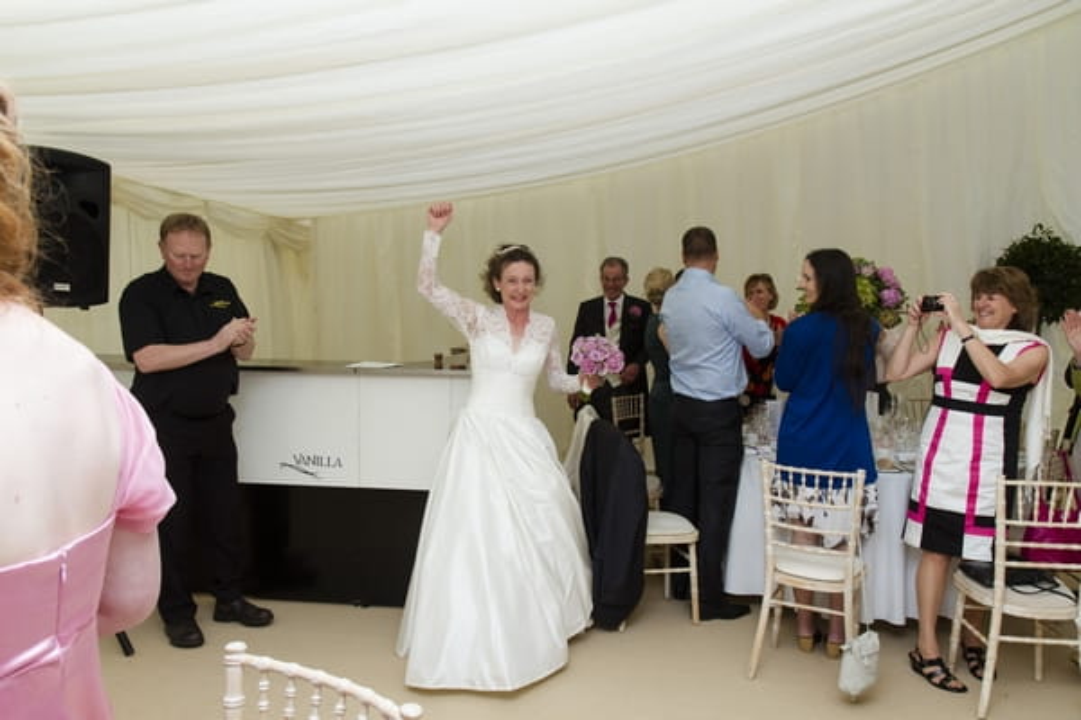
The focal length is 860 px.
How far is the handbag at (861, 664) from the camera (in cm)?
307.2
